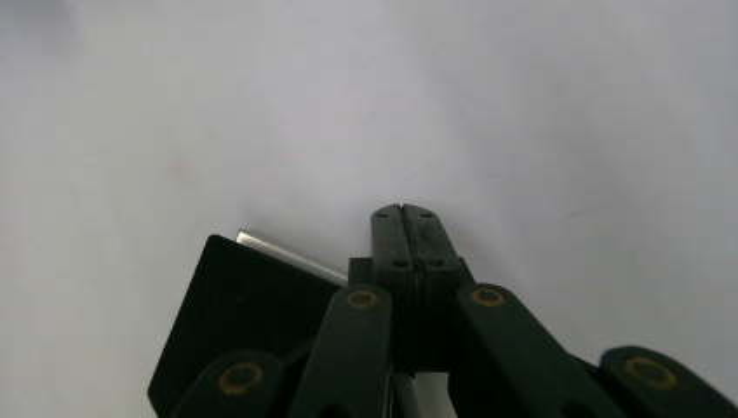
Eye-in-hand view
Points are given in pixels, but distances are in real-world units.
Q1. How far is it from the spot at (x=395, y=136) over to the spot at (x=270, y=317)?
A1. approximately 6.4 centimeters

Q2. How far is the spot at (x=270, y=317) from me, looking through this camera?
A2. approximately 9.1 centimeters

Q3. So is the spot at (x=190, y=241) further from the camera than 8.6 centimeters, would you say?
A3. yes

Q4. Work out how far the spot at (x=395, y=136) is from the camera's viewpoint.
A4. approximately 11.8 centimeters

Q5. If I'm looking through this camera, how far away is the spot at (x=162, y=75)?
A5. approximately 13.0 centimeters

Q6. Checking: how far is the spot at (x=549, y=262) from my camera right now?
A6. approximately 10.8 centimeters

